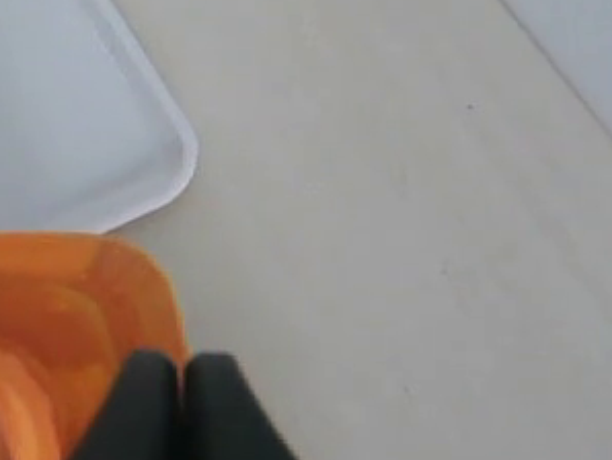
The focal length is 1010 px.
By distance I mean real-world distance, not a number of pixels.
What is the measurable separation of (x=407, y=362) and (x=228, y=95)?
15.0cm

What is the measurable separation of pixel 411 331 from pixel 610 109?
0.147 m

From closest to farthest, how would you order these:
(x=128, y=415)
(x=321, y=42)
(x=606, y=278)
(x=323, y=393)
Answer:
(x=128, y=415), (x=323, y=393), (x=606, y=278), (x=321, y=42)

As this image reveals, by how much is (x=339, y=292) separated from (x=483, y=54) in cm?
15.5

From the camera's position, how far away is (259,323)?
0.425 m

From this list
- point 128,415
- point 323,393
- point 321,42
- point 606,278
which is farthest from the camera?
point 321,42

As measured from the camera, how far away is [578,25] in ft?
1.577

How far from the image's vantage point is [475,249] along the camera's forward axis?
0.457 metres

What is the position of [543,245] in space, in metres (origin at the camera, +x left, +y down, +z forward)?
(-0.103, 0.006, 0.463)

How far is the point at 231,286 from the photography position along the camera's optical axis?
431 mm

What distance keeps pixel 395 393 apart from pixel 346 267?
0.057m

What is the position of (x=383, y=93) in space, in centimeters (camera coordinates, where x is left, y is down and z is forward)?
(-3.7, -6.6, 49.3)

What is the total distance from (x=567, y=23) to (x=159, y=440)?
43.1cm

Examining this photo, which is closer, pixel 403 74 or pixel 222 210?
pixel 222 210

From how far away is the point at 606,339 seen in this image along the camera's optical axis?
444 millimetres

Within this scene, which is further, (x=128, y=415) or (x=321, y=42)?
(x=321, y=42)

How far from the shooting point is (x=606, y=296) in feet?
1.490

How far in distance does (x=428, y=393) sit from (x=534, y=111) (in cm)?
15.7

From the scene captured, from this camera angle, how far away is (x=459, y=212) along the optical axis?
0.465m

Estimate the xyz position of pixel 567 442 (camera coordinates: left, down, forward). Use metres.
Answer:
(-0.101, 0.082, 0.420)

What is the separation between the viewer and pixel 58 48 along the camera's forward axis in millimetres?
477

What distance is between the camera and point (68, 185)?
44.2 cm

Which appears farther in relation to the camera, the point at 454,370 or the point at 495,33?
the point at 495,33
